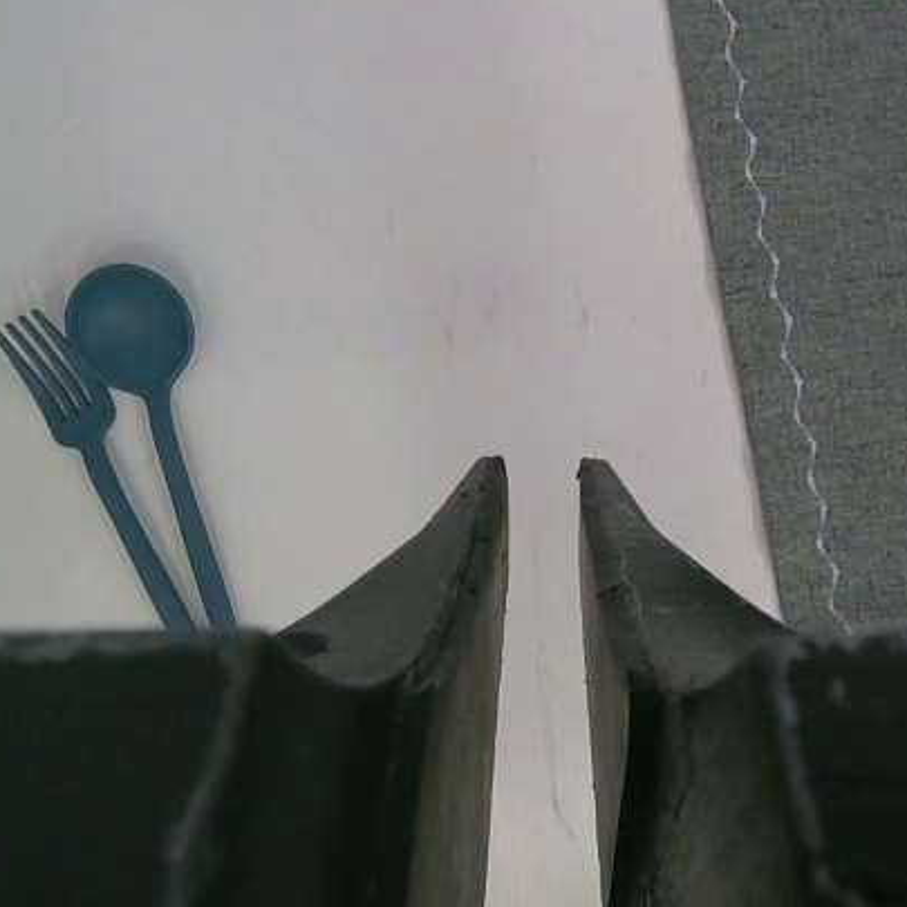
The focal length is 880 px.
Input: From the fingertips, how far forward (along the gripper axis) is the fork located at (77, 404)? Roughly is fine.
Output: 0.10 m
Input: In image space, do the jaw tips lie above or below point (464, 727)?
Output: above
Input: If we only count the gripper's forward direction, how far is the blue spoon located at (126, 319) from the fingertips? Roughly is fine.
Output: 0.12 m
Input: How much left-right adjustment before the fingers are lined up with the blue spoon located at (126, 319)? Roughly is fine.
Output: 0.14 m to the left
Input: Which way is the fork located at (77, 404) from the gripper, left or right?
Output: left
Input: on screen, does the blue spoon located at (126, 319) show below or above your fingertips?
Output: above
